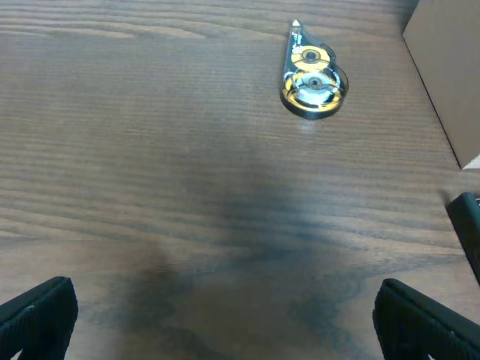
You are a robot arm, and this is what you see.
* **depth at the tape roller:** 228 mm
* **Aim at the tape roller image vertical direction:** up
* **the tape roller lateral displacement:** 65 mm right
